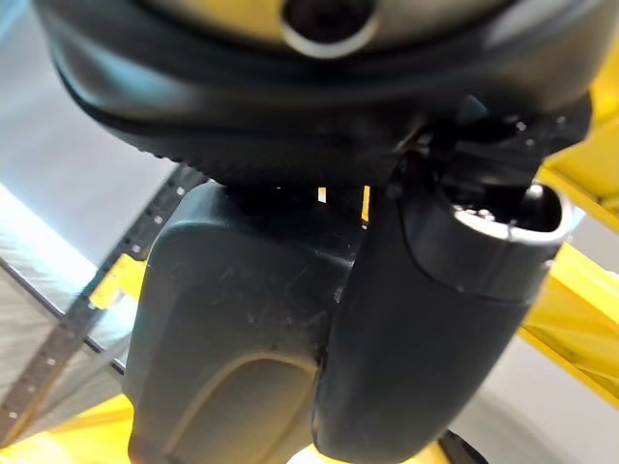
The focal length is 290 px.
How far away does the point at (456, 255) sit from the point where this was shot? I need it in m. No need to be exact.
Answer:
I'd estimate 0.07 m.
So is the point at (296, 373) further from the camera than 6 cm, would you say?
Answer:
Yep
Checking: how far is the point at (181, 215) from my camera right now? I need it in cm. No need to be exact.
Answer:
10 cm, roughly.
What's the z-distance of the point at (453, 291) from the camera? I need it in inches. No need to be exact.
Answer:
That's 3 in.
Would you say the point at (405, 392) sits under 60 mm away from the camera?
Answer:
Nope
